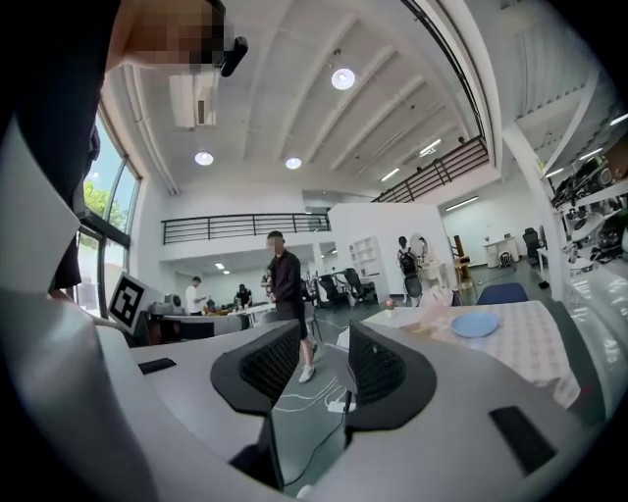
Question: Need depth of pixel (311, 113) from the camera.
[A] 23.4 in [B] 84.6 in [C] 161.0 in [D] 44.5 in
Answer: C

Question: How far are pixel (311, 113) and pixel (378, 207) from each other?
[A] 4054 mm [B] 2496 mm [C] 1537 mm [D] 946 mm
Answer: A

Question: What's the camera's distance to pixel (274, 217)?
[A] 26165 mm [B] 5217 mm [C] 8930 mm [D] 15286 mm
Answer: B

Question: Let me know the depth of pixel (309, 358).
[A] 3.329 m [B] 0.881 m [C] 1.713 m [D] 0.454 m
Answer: C

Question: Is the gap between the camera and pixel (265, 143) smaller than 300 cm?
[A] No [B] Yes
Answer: A

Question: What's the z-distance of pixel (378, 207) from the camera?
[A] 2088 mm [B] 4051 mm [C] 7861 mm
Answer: B

